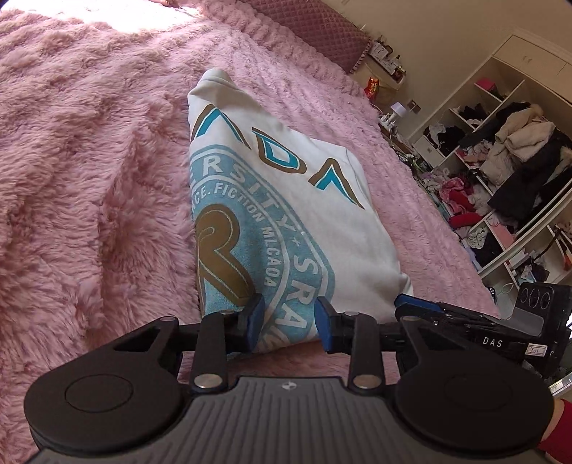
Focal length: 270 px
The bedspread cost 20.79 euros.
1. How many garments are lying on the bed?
There is one garment lying on the bed.
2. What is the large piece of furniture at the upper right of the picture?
It is an open shelving unit filled with clothes.
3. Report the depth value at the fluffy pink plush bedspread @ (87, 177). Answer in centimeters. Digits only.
14.1
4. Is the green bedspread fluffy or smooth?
The bedspread is fluffy, but it is pink rather than green.
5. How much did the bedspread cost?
The bedspread cost 20.79 euros.
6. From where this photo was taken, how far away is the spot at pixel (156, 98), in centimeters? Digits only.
24.5
